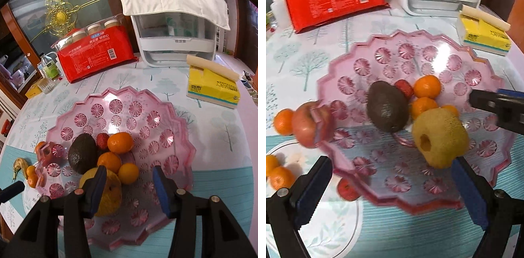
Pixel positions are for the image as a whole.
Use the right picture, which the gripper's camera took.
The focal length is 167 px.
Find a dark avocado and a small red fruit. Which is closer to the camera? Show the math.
Dark avocado: pixel (388, 106), depth ~ 21.0 cm
Small red fruit: pixel (347, 189), depth ~ 18.3 cm
Comparison: 18.3 < 21.0
Closer to the camera: small red fruit
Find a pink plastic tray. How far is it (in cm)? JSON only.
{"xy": [445, 63], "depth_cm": 27.2}
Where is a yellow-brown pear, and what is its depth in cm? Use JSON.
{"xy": [441, 137], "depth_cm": 16.3}
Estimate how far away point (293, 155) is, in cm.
22.8
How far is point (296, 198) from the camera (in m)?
0.07
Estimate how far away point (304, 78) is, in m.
0.31
